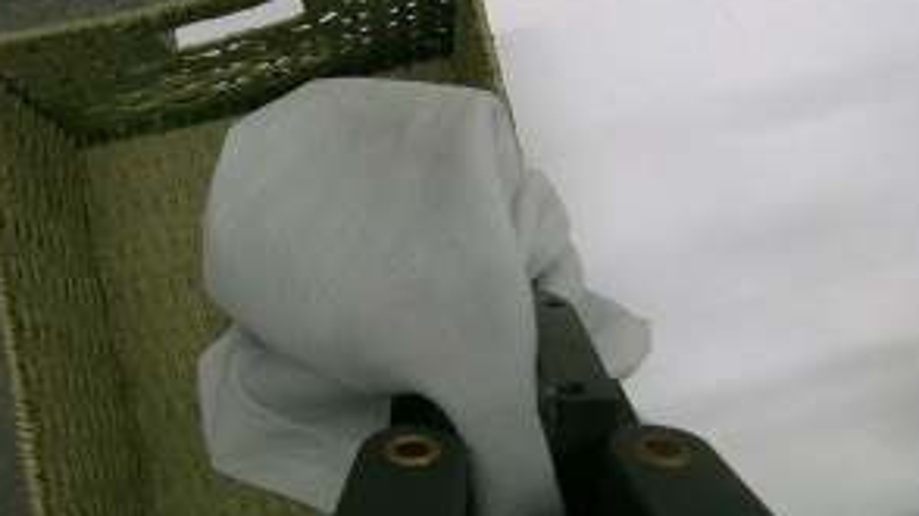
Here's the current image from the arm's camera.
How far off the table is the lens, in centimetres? roughly 43.1 cm
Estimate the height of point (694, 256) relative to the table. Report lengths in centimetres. roughly 0.0 cm
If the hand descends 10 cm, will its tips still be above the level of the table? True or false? true
